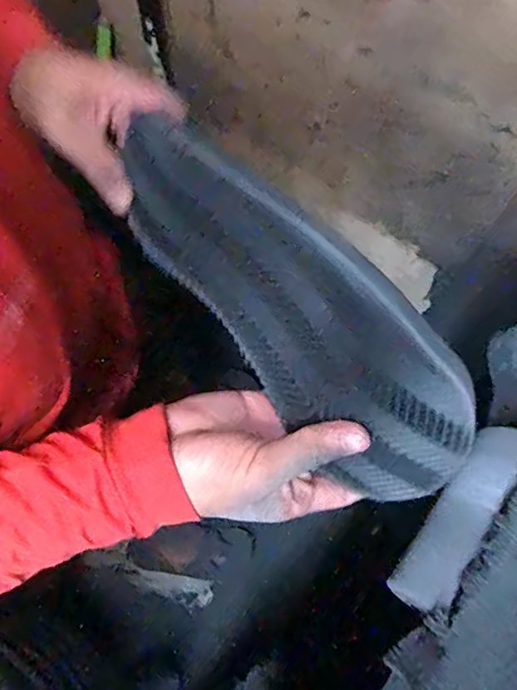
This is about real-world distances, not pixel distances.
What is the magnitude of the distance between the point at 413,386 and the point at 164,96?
220mm

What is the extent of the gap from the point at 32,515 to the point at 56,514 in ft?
0.040

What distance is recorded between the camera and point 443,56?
25.96 inches

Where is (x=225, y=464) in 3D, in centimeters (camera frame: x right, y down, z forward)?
(-1.8, 6.4, 29.1)

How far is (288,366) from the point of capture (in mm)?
313

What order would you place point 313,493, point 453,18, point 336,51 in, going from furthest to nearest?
1. point 336,51
2. point 453,18
3. point 313,493

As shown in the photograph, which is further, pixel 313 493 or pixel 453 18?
pixel 453 18

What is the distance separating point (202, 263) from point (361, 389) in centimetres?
12.5

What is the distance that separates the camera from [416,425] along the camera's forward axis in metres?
0.282

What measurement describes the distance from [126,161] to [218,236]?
8.1 centimetres

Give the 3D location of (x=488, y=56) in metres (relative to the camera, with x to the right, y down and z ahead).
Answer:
(0.266, -0.334, 0.627)

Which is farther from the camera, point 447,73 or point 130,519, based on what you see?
point 447,73

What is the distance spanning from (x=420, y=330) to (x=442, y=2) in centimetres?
53.2

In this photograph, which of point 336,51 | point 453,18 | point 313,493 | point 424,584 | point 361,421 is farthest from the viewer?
point 336,51

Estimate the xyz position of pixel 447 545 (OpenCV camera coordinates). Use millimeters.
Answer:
(93, 98, 265)

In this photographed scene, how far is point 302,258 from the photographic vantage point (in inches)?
11.22

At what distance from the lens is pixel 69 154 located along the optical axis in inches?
13.49

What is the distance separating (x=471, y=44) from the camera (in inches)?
24.67

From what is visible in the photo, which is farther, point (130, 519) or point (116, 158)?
point (116, 158)

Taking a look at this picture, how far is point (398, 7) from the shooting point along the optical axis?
64.4 centimetres

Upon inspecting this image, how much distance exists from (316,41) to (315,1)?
54mm

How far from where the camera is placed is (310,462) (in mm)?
285

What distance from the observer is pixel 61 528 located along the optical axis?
291 mm
